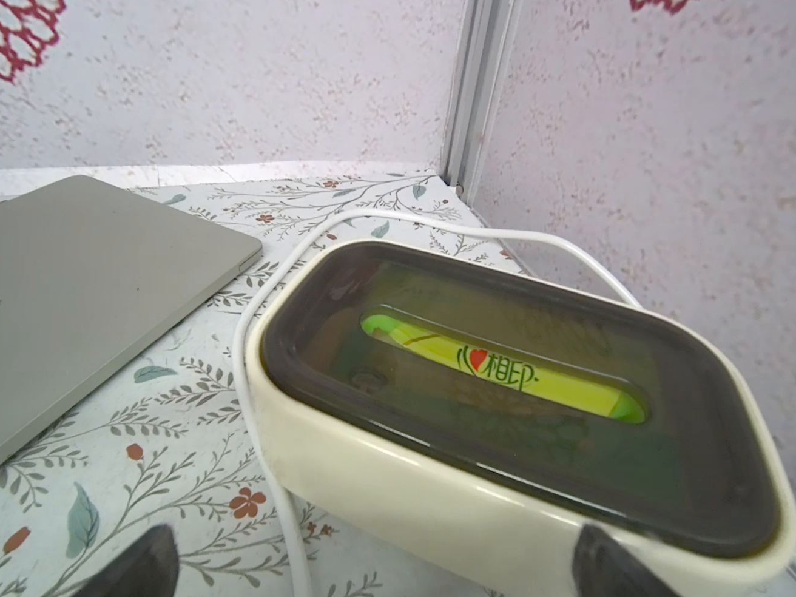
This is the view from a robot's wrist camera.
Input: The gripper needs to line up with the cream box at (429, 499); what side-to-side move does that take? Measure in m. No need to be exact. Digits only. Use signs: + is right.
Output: 0.02
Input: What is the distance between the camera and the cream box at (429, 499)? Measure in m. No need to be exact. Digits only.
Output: 0.14
